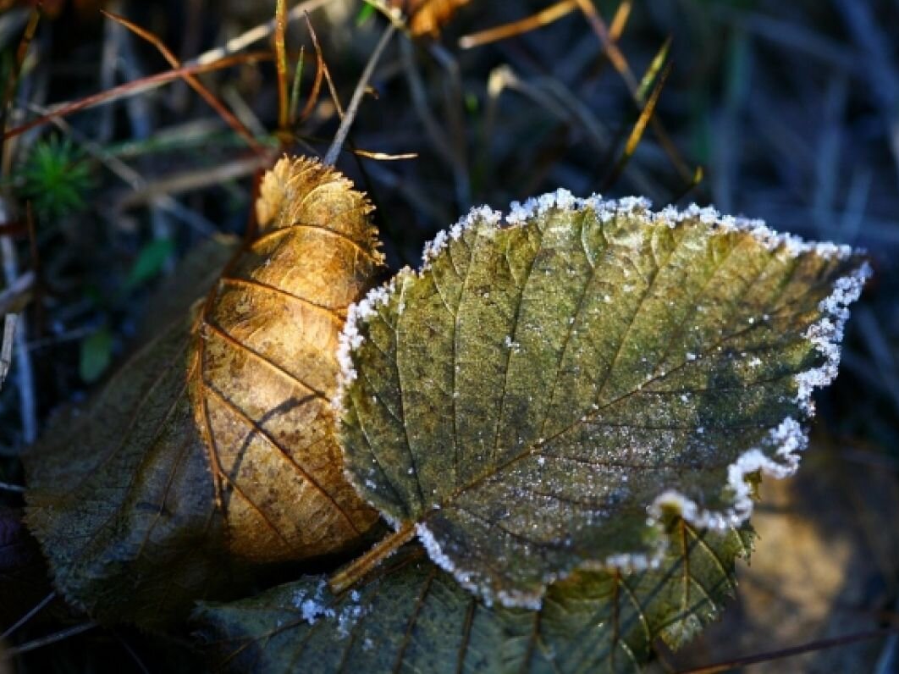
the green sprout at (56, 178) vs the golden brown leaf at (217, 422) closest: golden brown leaf
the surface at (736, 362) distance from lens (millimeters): 127
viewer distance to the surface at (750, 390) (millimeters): 126
